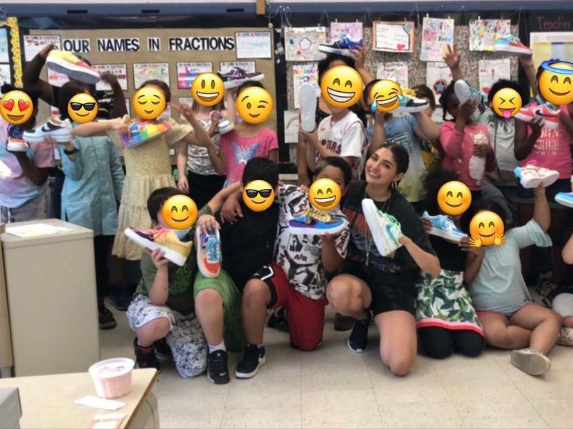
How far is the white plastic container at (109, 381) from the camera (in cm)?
120.7
